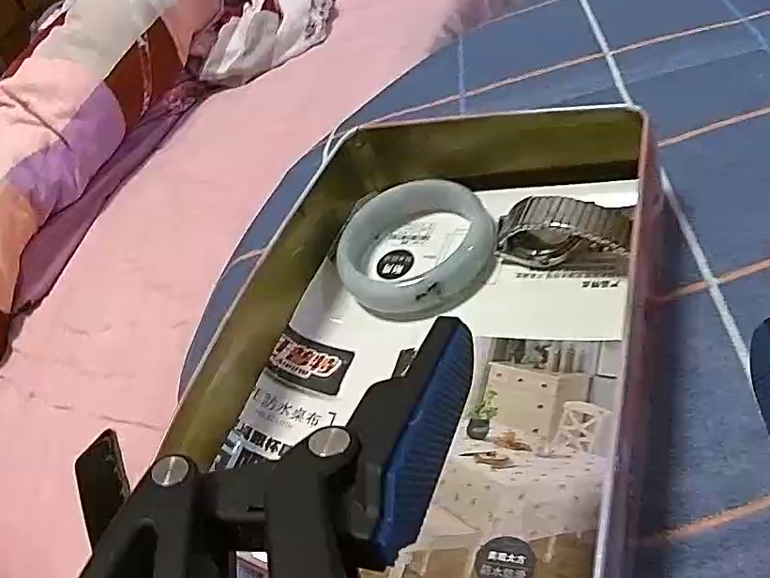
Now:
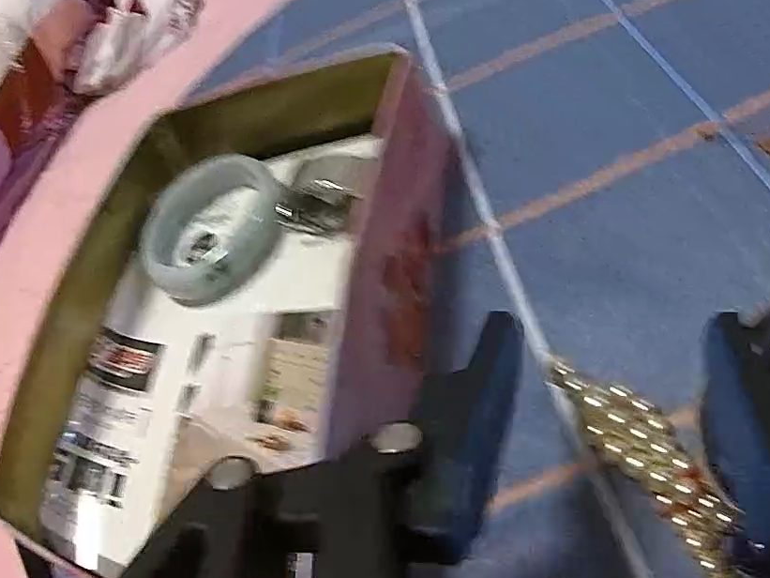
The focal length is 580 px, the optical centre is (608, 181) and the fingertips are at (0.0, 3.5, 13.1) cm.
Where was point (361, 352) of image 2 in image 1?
[633, 384]
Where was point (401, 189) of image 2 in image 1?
[650, 238]
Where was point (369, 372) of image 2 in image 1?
[635, 405]
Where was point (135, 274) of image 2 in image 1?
[323, 280]
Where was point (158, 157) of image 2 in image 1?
[351, 168]
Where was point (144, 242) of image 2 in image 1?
[340, 251]
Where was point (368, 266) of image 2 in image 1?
[637, 306]
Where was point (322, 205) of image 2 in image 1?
[536, 242]
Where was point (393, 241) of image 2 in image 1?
[646, 285]
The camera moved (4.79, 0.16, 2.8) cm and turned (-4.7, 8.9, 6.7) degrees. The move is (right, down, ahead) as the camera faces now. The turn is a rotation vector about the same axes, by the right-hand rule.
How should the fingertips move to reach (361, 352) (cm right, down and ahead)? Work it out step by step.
Same point in image 1: (633, 384)
Lens distortion: too large to triangulate
Depth ~ 12.6 cm
Right of the camera ~ -5.9 cm
Down from the camera ~ 4.1 cm
Offset = (right, down, depth) - fingertips = (-5.9, 4.1, 12.6) - (0.0, 3.5, 13.1) = (-5.9, 0.6, -0.5) cm
Would closing now pinch that exact spot? no
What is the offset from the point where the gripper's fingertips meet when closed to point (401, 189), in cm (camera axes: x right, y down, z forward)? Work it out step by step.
Same point in image 1: (650, 238)
Lens distortion: small
Without the rotation = (650, 238) rotated by (4.7, -8.9, -6.7) degrees = (563, 190)
Parallax in x = 563 - 401 = 162 px
Pixels from centre = 563 - 608 = -45 px
Depth = (focal length * move right - pixels from centre * move ahead) / parallax = (580 * 4.79 - (-45) * 2.8) / 162 = (2778.2 - (-126)) / 162 = 2904.2 / 162 = 17.9 cm
Right of the camera ~ -6.7 cm
Down from the camera ~ 0.3 cm
Offset = (right, down, depth) - fingertips = (-6.7, 0.3, 17.9) - (0.0, 3.5, 13.1) = (-6.7, -3.2, 4.8) cm
Would closing now pinch that exact spot? no
